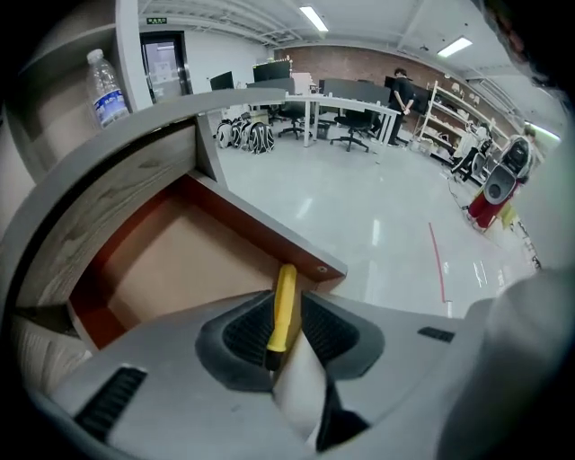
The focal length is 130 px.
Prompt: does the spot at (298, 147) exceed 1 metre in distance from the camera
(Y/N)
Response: Y

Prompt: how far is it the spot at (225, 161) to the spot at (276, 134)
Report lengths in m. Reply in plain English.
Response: About 1.36 metres apart.

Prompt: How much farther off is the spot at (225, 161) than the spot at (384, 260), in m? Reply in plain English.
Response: It's 0.91 metres deeper.

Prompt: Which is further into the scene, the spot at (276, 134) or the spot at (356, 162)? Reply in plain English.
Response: I'd go with the spot at (276, 134).

